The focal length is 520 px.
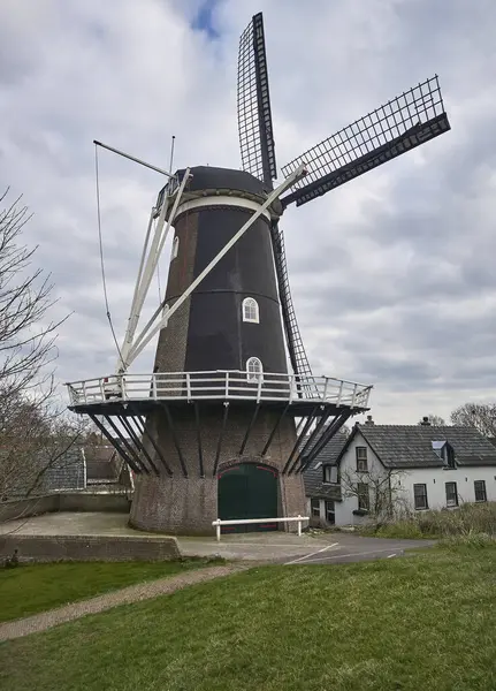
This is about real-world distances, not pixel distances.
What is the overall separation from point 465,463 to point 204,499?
17.7m

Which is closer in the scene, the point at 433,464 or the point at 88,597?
the point at 88,597

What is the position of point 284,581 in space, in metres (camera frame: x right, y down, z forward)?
(0.58, 3.68, 8.18)

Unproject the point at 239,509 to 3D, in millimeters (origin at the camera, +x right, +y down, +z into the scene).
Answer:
(-238, 4839, 15430)

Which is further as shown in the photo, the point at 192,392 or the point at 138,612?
the point at 192,392

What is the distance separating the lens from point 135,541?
39.0ft

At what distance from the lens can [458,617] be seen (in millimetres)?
5434

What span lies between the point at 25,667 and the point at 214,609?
8.07ft

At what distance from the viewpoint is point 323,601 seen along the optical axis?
6773 millimetres

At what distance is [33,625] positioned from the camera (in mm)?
8305

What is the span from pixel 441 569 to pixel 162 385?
10.8m

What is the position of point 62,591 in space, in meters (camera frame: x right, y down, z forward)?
(-3.59, 4.77, 10.14)

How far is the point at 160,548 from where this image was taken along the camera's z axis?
457 inches

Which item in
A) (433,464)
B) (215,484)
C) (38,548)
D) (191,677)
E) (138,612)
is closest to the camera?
(191,677)

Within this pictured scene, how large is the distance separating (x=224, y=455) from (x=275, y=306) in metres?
5.27

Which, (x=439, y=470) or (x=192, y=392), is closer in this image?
(x=192, y=392)

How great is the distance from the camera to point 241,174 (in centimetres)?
1770

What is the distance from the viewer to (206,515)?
47.3 ft

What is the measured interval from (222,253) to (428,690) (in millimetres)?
12730

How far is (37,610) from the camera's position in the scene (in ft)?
30.3

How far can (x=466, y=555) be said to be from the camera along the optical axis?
28.2 ft

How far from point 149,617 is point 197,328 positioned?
9555mm

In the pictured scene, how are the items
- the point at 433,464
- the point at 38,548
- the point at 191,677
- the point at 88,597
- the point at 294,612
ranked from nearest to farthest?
the point at 191,677, the point at 294,612, the point at 88,597, the point at 38,548, the point at 433,464
